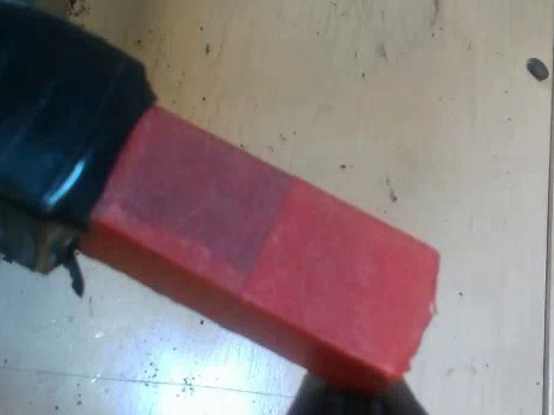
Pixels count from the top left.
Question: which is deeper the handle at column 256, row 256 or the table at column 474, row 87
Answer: The table.

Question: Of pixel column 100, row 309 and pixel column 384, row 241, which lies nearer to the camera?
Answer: Pixel column 384, row 241 is closest.

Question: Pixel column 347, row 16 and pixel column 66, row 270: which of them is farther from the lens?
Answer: pixel column 347, row 16

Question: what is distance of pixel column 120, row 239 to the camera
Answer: Maybe 9.2cm.

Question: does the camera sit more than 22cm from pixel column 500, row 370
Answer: yes

